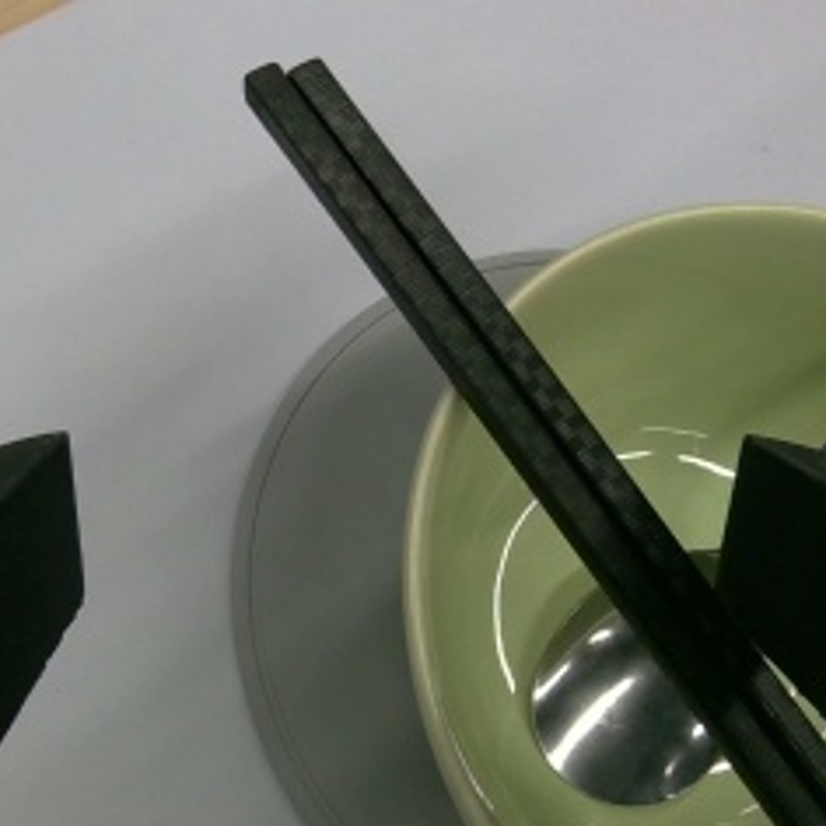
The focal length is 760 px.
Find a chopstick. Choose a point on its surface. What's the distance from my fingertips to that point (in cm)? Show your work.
Where the fingertips would meet: at (397, 471), depth ~ 11.4 cm
Chopstick: at (460, 316), depth ~ 10.3 cm
Ahead = object depth - fingertip depth = 10.3 - 11.4 = -1.1 cm
Right of the fingertips ~ 0.8 cm
Down from the fingertips ~ -2.2 cm
Distance = sqrt(ahead**2 + right**2 + down**2) = sqrt((-1.1)**2 + 0.8**2 + (-2.2)**2) = 2.6 cm
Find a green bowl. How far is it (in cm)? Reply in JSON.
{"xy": [722, 323], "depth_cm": 14.2}
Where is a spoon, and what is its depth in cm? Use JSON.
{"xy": [628, 747], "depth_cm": 14.1}
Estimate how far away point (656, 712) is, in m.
0.141
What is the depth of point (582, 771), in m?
0.141
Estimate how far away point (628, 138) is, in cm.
20.9
